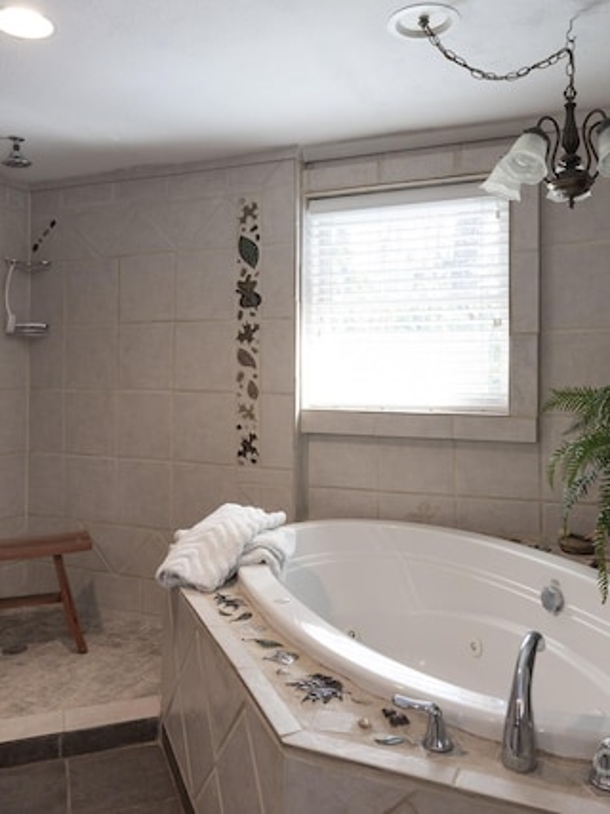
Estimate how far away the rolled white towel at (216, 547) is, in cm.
191.8
